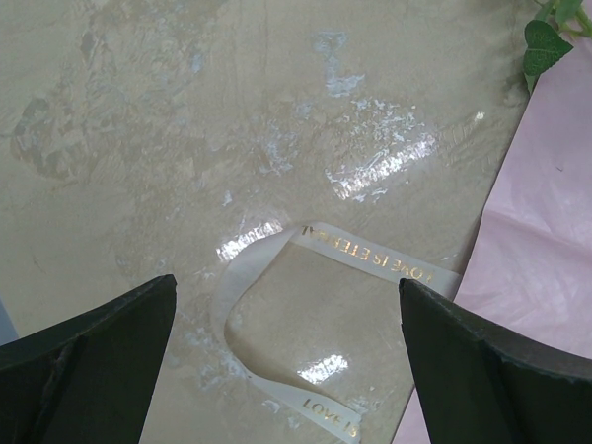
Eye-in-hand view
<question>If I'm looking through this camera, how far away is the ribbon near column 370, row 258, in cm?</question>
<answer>31.2 centimetres</answer>
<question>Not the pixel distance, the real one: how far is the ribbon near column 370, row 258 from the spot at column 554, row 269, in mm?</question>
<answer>148 millimetres</answer>
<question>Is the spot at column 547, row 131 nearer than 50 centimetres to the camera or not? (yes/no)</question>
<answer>yes</answer>
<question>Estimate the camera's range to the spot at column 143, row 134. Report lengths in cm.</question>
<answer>33.0 centimetres</answer>
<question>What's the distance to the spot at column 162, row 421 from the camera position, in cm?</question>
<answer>32.3 centimetres</answer>
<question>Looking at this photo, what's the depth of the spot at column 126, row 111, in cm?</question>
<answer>33.1 centimetres</answer>
